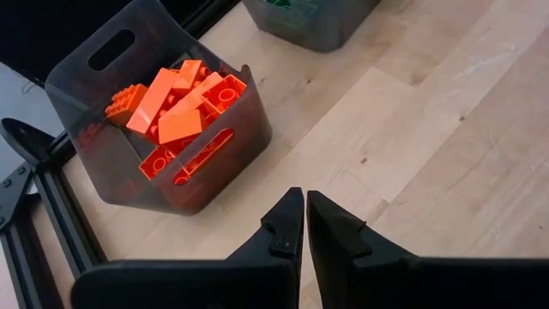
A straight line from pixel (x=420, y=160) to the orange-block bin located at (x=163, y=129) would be 198 mm long.
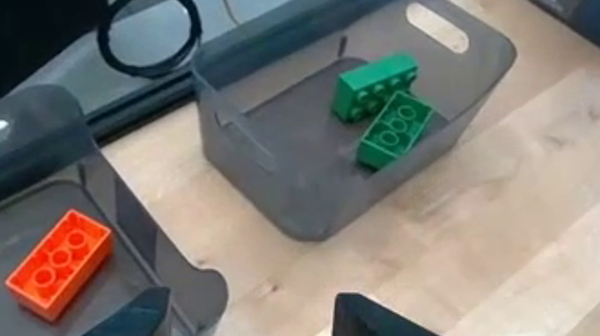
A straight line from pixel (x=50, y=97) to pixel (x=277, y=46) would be 182 mm long.
